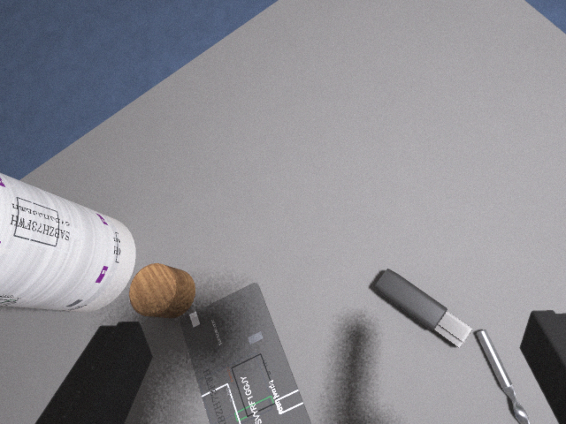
**Question:** Is the bottle near (x=27, y=245) in excess of 400 millimetres from the lens? Write 1 for yes and 0 for no.
**Answer:** 0

**Question:** What is the distance between the camera and the cylinder near (x=162, y=291)? Reply in plain English.
**Answer:** The cylinder near (x=162, y=291) lies at roughly 237 millimetres from the camera.

**Question:** Is the distance from the camera to the plug near (x=423, y=307) greater than the distance to pixel (x=58, y=368)? Write 1 for yes and 0 for no.
**Answer:** 0

**Question:** please estimate depth for the card near (x=241, y=362)
Reply in plain English.
**Answer:** The distance from the camera to the card near (x=241, y=362) is 235 millimetres.

**Question:** Pixel (x=202, y=158) closer than 650 millimetres to the lens? Write 1 for yes and 0 for no.
**Answer:** 1

**Question:** Depth to pixel (x=410, y=53), please. Reply in plain English.
**Answer:** The camera sees pixel (x=410, y=53) at a depth of 261 millimetres.

**Question:** What's the depth of pixel (x=477, y=141) in this frame? Reply in plain English.
**Answer:** Looking through the camera, pixel (x=477, y=141) is about 231 millimetres away.

**Question:** Which is more close to camera, pixel (x=256, y=204) or pixel (x=26, y=125)? Reply in plain English.
**Answer:** Depth-wise, of pixel (x=256, y=204) and pixel (x=26, y=125), the nearer is pixel (x=256, y=204).

